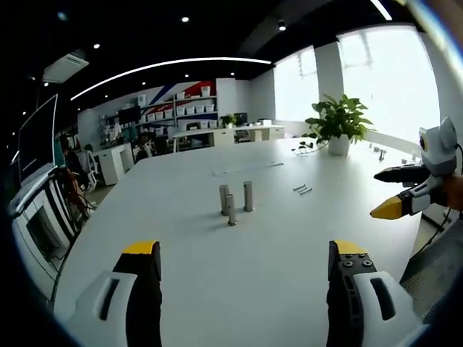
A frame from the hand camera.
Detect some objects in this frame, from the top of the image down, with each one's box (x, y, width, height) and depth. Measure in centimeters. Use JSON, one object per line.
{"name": "white storage bin", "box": [201, 86, 10, 11], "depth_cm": 453.5}
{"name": "green potted plant", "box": [303, 94, 70, 61], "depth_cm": 64.9}
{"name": "white storage bin", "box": [195, 105, 10, 8], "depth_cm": 464.1}
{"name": "white storage bin", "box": [177, 107, 8, 9], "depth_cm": 446.1}
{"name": "green potted plant", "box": [221, 113, 16, 16], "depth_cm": 323.9}
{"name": "white desk", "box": [173, 125, 111, 28], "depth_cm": 286.5}
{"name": "white desk", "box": [55, 139, 365, 208], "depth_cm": 26.4}
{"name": "white desk", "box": [93, 143, 41, 42], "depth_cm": 235.6}
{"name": "metal cylinder", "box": [244, 181, 10, 31], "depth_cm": 32.3}
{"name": "metal cylinder", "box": [219, 184, 10, 32], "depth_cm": 29.6}
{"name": "metal cylinder", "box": [226, 194, 11, 32], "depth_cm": 28.2}

